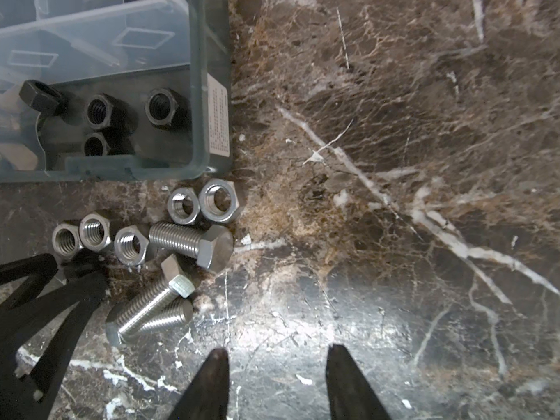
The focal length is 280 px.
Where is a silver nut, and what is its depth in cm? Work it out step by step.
Location: (234, 189)
Endpoints: (198, 196), (244, 206)
Span in the image = √((244 - 198)² + (206 - 196)²) = 47 px
True span ≈ 2.8 cm
Distance from the camera = focal length × true span / span in the image = 280 × 2.8 / 47 = 16.7 cm
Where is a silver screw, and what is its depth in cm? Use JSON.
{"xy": [176, 316], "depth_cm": 17.0}
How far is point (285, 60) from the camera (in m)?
0.159
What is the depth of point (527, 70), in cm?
13.3
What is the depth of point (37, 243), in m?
0.210
